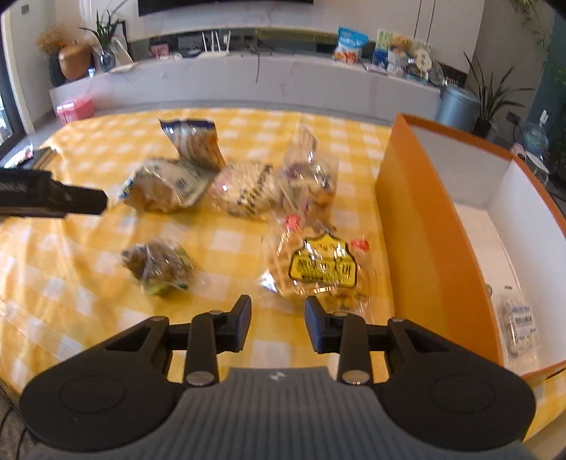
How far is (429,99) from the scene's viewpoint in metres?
1.301

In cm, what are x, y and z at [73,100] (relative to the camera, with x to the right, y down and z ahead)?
(-162.3, -108.9, 138.8)

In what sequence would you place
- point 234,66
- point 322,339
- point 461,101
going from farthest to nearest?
point 234,66 > point 461,101 > point 322,339

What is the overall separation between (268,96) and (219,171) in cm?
139.8

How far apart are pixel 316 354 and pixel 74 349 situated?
0.223m

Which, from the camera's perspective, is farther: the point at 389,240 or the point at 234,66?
the point at 234,66

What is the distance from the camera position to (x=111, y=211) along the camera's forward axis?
0.954ft

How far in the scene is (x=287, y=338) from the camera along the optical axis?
208mm

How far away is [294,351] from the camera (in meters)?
0.201

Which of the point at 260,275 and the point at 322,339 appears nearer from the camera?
the point at 322,339

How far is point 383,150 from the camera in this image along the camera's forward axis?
1.373 ft

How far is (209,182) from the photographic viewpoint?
317 millimetres

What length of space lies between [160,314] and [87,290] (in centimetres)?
9.3

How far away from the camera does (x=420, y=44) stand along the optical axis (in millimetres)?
1208

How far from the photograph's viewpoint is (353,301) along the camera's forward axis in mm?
216

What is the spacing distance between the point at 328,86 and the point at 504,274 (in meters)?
1.485

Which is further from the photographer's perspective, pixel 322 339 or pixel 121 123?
pixel 121 123

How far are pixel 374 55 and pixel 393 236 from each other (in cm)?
170.3

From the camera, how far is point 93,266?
23.6 centimetres

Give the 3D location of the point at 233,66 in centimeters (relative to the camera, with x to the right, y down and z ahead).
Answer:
(-28.2, -104.4, 134.5)

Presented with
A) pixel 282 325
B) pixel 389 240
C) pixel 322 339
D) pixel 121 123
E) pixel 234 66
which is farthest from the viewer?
pixel 234 66

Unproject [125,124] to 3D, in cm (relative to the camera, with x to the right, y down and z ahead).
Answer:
(-33.0, -24.4, 46.1)

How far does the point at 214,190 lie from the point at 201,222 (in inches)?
1.57
